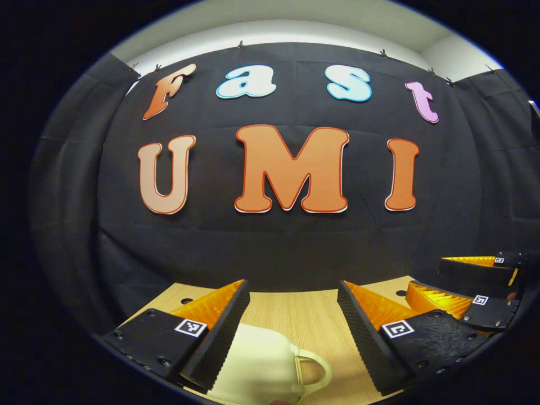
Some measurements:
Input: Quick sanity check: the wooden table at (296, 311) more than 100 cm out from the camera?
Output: no
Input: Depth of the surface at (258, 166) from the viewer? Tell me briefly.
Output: The depth at the surface at (258, 166) is 60.3 cm.
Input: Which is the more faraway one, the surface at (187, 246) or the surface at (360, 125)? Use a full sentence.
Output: Looking at the surface at (187, 246) and the surface at (360, 125), the one further back is the surface at (187, 246).
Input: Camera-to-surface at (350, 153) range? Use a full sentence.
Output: By my estimate, the surface at (350, 153) is 56.4 cm from the camera.
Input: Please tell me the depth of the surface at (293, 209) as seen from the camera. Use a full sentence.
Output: In this image, the depth of the surface at (293, 209) is roughly 61.8 cm.
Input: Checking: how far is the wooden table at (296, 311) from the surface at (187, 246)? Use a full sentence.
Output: The Euclidean distance from the wooden table at (296, 311) to the surface at (187, 246) measures 52.3 cm.
